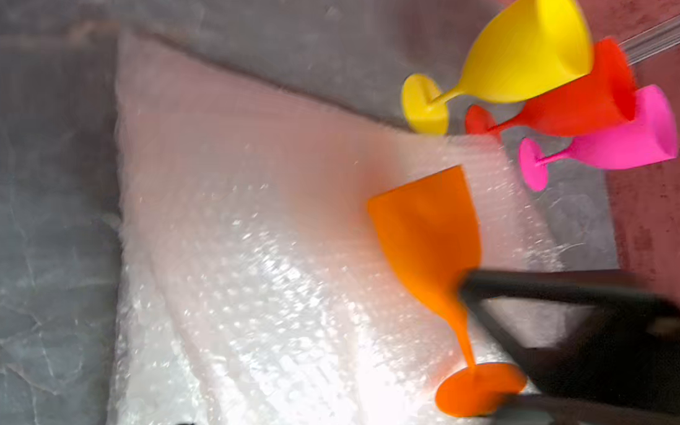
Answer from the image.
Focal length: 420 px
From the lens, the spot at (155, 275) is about 9.9 inches away.
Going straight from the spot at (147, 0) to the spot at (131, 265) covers 7.3 inches.
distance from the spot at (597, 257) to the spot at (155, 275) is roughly 26.4 inches
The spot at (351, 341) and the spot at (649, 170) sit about 27.8 inches from each other.
